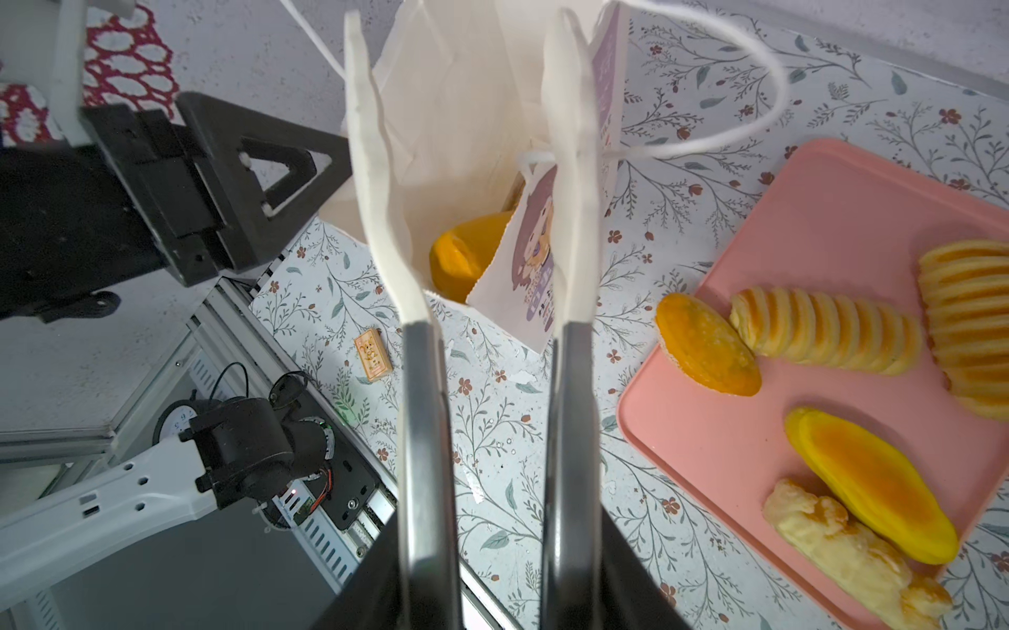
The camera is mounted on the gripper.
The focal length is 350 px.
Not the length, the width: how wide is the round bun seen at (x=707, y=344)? 6.1 cm
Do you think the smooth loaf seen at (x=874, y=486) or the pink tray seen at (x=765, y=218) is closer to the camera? The smooth loaf
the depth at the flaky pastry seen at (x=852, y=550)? 26.5 cm
